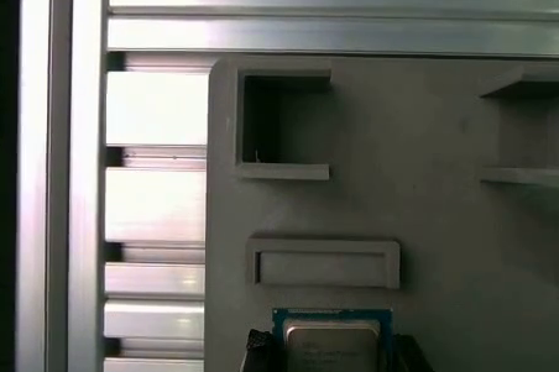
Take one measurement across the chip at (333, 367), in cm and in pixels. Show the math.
True span ≈ 3.0 cm
Edge pixels: (286, 367), (386, 367)
Span in the image = 386 - 286 = 100 px
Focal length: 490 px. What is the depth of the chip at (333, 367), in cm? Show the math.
Depth = focal length × true span / span in the image = 490 × 3.0 / 100 = 14.7 cm
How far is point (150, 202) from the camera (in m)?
0.204
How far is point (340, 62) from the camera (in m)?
0.196
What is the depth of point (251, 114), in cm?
16.8
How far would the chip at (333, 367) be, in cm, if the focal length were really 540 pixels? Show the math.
Depth = focal length × true span / span in the image = 540 × 3.0 / 100 = 16.2 cm
